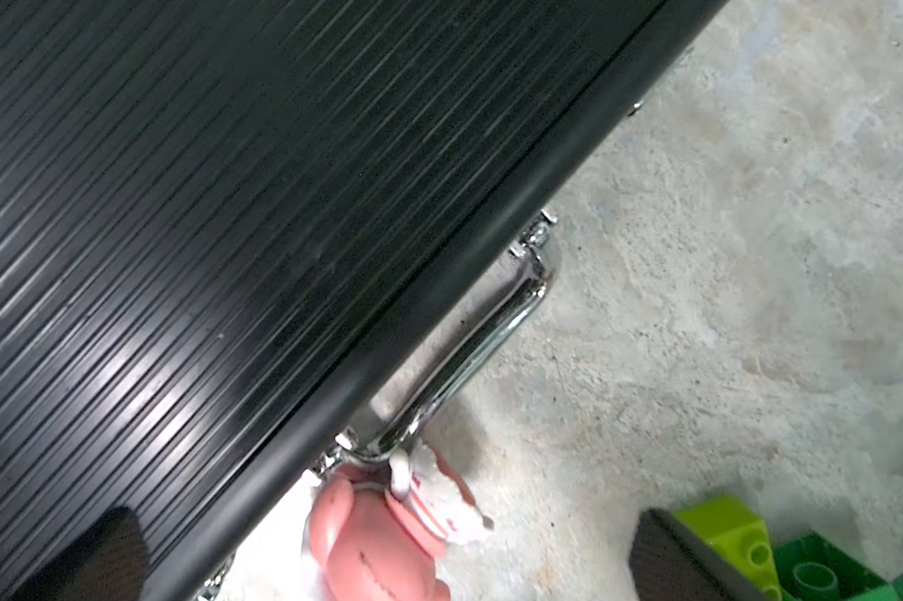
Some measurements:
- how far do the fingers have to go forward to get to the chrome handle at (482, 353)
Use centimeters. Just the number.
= 8.7
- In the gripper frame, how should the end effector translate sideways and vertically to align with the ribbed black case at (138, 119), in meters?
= 0.062 to the left and 0.053 up
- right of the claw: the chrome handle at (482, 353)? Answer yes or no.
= yes
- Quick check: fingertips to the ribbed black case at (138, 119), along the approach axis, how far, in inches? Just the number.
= 2.5
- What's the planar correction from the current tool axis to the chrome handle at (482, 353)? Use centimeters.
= 3.5 to the right and 3.4 down
